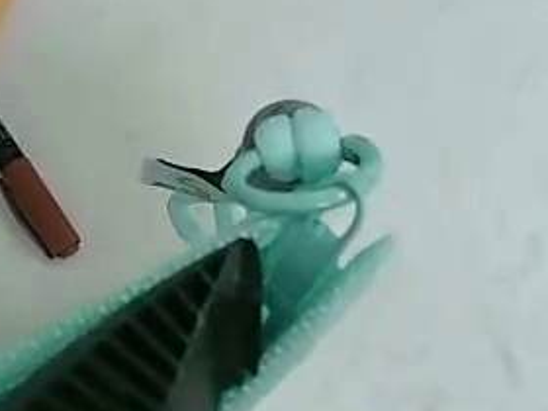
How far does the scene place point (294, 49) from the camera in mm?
332

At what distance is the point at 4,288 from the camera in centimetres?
31.7

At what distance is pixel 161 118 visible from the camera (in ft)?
1.076

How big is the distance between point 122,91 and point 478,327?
0.156m

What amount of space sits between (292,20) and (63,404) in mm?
254

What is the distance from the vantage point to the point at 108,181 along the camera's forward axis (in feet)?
1.063

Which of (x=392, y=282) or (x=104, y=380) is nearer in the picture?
(x=104, y=380)

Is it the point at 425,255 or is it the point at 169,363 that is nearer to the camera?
the point at 169,363

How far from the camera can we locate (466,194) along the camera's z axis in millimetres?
319

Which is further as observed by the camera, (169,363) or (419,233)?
(419,233)

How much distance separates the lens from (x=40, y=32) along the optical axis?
336mm

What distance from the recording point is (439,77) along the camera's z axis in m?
0.328

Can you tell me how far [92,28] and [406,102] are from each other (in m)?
0.123

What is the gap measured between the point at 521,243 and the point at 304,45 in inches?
4.27

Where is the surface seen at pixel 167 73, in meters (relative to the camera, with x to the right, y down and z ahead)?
(-0.040, -0.050, 0.332)

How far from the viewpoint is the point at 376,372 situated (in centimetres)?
30.8

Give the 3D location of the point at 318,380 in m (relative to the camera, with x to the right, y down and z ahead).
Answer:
(0.015, 0.060, 0.309)
